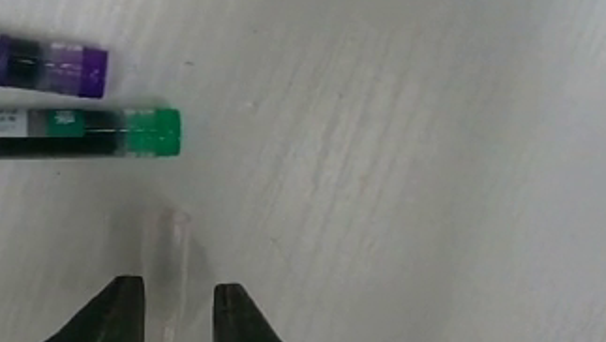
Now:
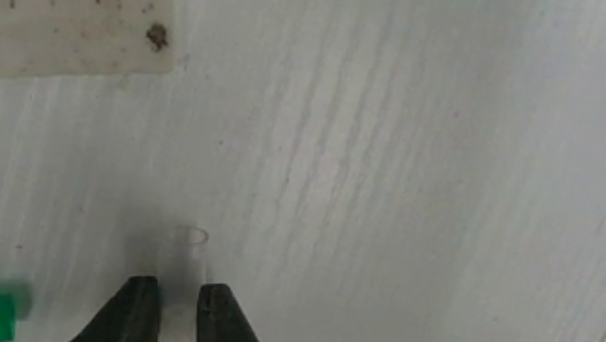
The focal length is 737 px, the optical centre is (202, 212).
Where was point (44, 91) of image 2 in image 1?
out of view
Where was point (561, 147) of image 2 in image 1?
out of view
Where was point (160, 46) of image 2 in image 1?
out of view
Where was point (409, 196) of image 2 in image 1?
[563, 50]
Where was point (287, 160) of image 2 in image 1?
out of view
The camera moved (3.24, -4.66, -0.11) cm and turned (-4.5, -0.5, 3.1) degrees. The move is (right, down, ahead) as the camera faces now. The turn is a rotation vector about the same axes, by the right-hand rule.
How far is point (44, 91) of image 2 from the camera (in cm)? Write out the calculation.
In image 1: out of view, so can't triangulate
Depth by eye: about 13.1 cm
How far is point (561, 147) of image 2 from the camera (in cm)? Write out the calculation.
In image 1: out of view, so can't triangulate
Depth by eye: about 15.2 cm
